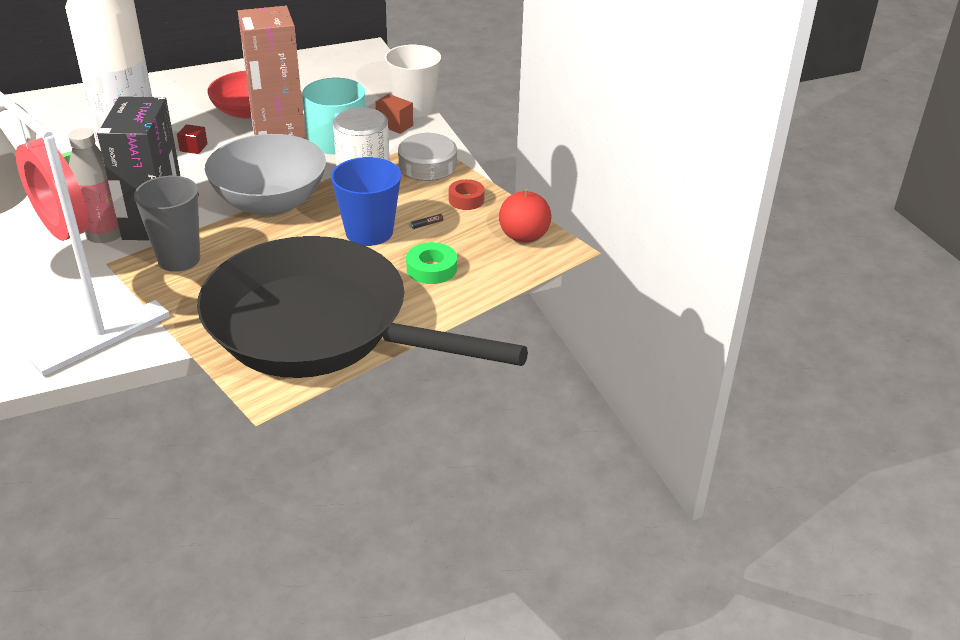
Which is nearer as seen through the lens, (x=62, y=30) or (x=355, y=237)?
(x=355, y=237)

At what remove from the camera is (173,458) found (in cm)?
193.5

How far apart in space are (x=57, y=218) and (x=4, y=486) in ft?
2.789

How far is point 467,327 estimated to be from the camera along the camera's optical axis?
2.237 m

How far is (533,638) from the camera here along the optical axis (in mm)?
1656

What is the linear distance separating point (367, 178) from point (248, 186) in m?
0.194

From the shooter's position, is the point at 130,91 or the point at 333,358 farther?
the point at 130,91

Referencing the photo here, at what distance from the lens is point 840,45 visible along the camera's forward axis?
3.105 meters

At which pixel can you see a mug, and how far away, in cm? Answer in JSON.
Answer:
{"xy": [326, 114], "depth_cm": 155.6}

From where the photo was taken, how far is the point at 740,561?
5.833 ft

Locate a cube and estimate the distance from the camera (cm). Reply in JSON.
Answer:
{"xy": [192, 139], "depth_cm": 157.6}

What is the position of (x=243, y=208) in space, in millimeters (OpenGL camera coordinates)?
(-314, 148, -1429)

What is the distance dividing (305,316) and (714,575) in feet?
2.825

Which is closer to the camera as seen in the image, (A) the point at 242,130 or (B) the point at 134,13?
(B) the point at 134,13

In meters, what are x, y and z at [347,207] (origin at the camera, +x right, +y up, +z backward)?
(-0.169, 0.144, -1.375)

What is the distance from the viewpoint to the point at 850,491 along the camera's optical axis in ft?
6.240

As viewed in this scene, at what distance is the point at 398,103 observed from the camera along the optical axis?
5.383 ft

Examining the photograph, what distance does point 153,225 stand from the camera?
131.3cm

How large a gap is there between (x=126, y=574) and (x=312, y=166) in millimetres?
746
